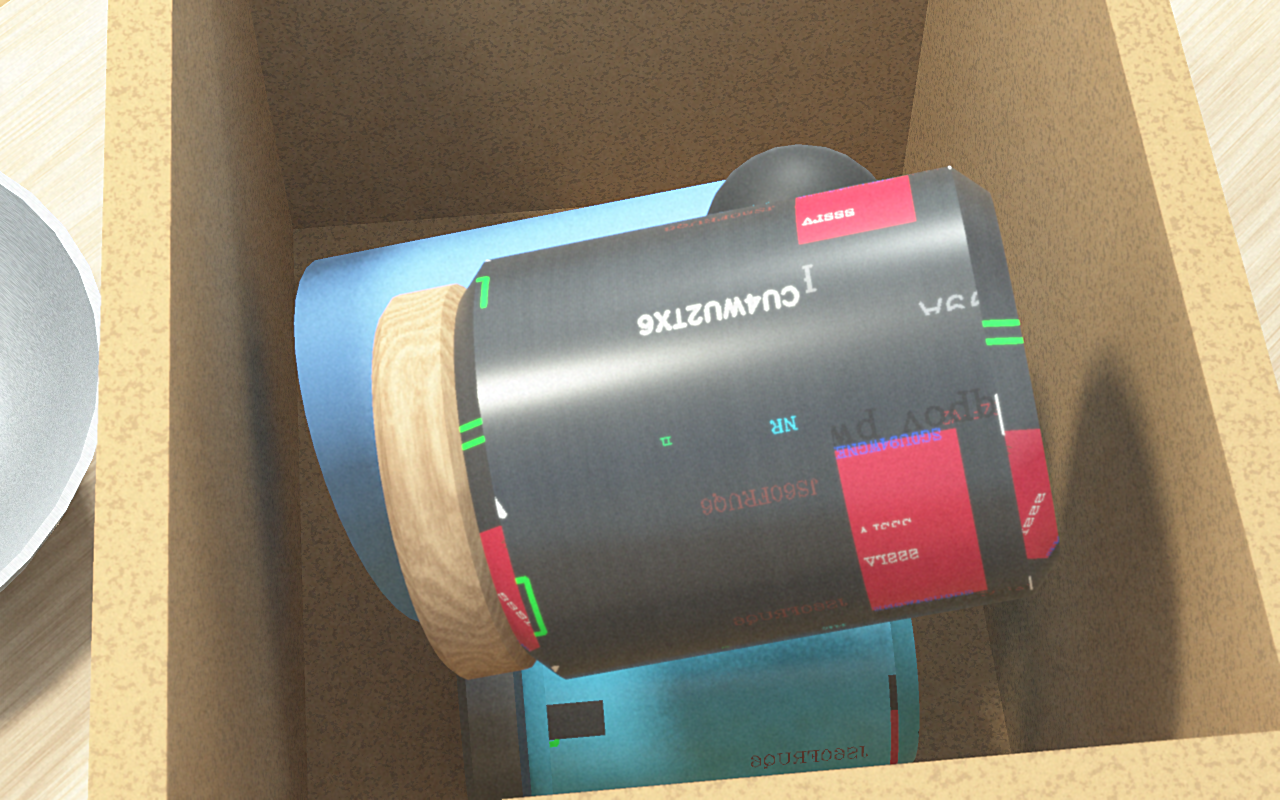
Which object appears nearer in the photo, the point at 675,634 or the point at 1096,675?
the point at 675,634

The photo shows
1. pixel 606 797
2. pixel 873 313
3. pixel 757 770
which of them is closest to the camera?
pixel 606 797

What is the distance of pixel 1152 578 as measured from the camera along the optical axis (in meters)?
0.468

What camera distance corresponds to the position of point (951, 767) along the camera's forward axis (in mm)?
384

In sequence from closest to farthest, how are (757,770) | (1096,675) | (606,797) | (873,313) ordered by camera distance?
1. (606,797)
2. (873,313)
3. (1096,675)
4. (757,770)

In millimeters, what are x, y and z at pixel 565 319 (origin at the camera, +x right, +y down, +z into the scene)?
(-13, -14, 426)

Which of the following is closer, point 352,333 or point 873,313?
point 873,313

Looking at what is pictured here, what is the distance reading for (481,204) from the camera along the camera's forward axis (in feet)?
2.321

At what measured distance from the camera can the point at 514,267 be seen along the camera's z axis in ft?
1.450

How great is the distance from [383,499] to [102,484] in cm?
12.4

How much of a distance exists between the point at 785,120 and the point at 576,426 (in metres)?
0.288

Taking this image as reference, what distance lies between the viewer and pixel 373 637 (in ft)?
2.094

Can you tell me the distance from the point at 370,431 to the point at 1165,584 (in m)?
0.172

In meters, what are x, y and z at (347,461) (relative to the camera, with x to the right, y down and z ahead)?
(-0.062, 0.013, 0.528)

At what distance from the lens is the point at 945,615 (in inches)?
25.28

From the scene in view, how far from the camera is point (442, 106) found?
0.669 metres

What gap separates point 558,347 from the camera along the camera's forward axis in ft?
1.387

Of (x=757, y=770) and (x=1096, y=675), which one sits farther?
(x=757, y=770)

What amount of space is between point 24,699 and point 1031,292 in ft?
0.905

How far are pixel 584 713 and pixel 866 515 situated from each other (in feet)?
0.551

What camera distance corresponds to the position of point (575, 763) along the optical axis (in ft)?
1.870

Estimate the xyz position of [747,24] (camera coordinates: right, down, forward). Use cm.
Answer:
(2.8, -9.9, 65.3)

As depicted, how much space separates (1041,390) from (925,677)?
0.110m
